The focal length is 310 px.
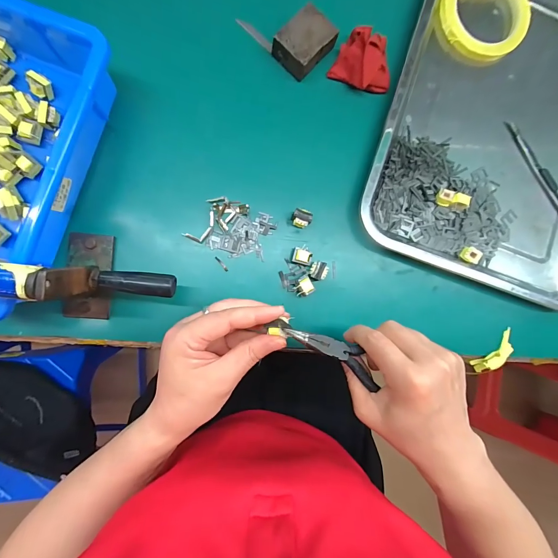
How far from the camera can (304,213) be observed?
312 mm

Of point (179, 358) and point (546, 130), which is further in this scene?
point (546, 130)

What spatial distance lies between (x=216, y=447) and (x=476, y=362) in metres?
0.30

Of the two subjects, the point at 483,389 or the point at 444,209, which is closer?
the point at 444,209

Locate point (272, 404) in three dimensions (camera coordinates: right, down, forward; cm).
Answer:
(-1.0, 16.6, 41.3)

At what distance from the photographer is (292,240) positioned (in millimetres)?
324

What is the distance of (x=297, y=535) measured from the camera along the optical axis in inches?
7.72

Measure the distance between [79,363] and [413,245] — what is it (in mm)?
627

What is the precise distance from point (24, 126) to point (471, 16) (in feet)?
1.60

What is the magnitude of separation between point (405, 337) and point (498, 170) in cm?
25.6

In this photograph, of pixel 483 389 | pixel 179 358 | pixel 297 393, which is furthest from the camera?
pixel 483 389

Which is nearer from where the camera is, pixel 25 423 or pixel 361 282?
pixel 361 282

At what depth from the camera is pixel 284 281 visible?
323mm

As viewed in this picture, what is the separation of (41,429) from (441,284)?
2.173ft

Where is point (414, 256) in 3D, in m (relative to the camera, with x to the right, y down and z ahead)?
(0.148, -0.026, 0.338)

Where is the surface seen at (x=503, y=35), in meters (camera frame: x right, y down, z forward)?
(0.260, -0.284, 0.354)

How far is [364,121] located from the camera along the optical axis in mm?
338

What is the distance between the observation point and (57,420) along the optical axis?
0.54 m

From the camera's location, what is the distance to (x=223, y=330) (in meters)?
0.23

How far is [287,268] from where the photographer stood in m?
0.32

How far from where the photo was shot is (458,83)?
0.35 meters

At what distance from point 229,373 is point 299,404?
0.21 m

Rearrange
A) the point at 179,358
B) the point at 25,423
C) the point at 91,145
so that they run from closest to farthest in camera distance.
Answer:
the point at 179,358
the point at 91,145
the point at 25,423
